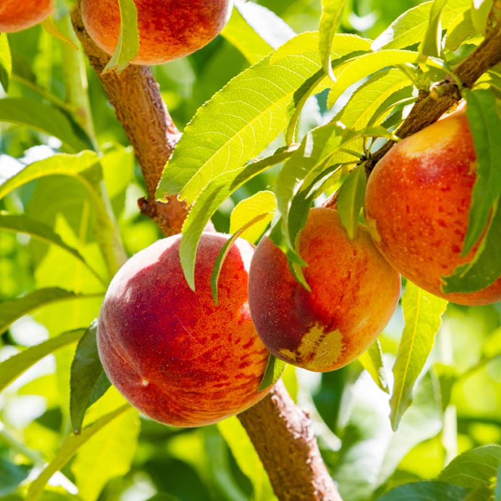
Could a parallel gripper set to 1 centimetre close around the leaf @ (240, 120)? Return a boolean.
False
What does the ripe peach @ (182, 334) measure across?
7.3 centimetres.
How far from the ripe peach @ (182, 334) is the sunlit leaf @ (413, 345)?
9.8 centimetres.
